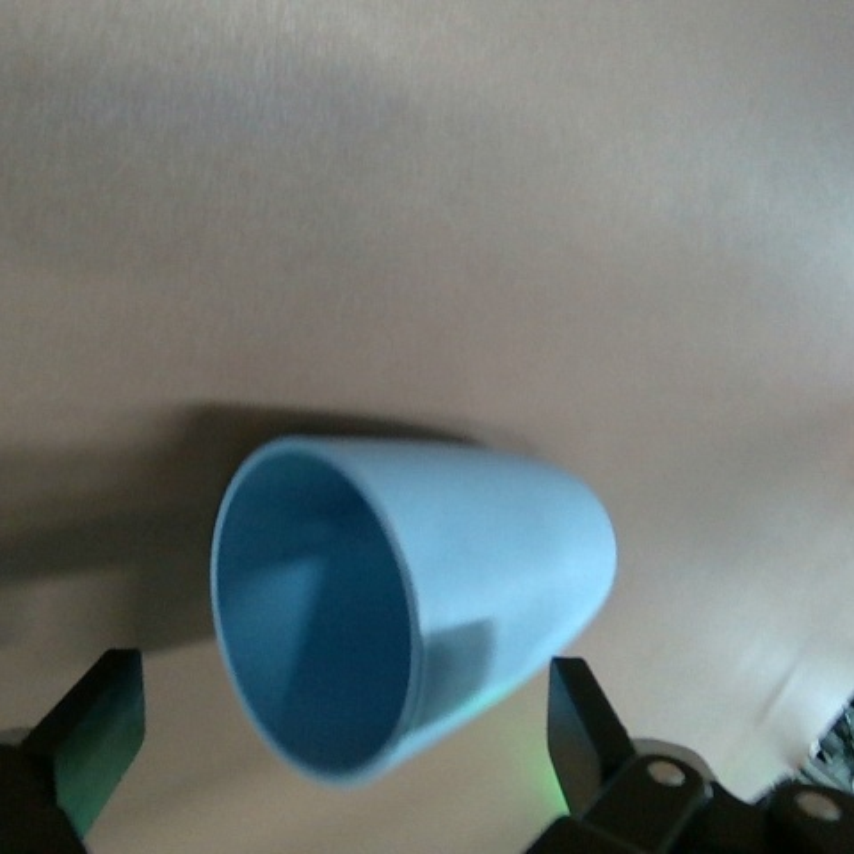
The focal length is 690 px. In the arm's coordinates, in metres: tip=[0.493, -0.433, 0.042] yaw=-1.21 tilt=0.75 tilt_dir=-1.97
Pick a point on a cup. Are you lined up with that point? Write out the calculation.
Cup: at (351, 657)
Going straight down, the gripper lands at: (280, 606)
Gap right in the image ≈ 0.014 m
Gap up in the image ≈ -0.018 m
Image right, in the arm's axes = (cos(yaw), sin(yaw)) = (cos(-1.21), sin(-1.21)) = (0.353, -0.936)
Image up, in the arm's axes = (-sin(yaw), cos(yaw)) = (0.936, 0.353)
Move = gap right × image right + gap up × image up = 0.014 × (0.353, -0.936) + (-0.018) × (0.936, 0.353) = (-0.012, -0.019) m
Target = tip + move = (0.493, -0.433) + (-0.012, -0.019) = (0.481, -0.452) m
Length of the move = √((-0.012)² + (-0.019)²) = 0.022 m
Lined up (within 0.02 m)? 0.022 ≥ 0.02, so no
